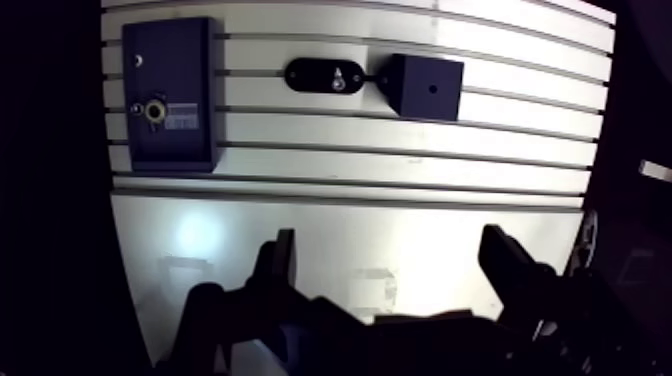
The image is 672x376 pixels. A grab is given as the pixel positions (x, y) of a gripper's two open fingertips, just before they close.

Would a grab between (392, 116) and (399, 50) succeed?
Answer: Yes

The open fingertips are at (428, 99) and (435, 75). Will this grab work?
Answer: No

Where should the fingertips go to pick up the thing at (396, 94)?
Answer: [[415, 120], [421, 50]]

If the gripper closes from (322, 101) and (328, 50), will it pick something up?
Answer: Yes

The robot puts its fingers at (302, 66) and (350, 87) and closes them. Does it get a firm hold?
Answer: No

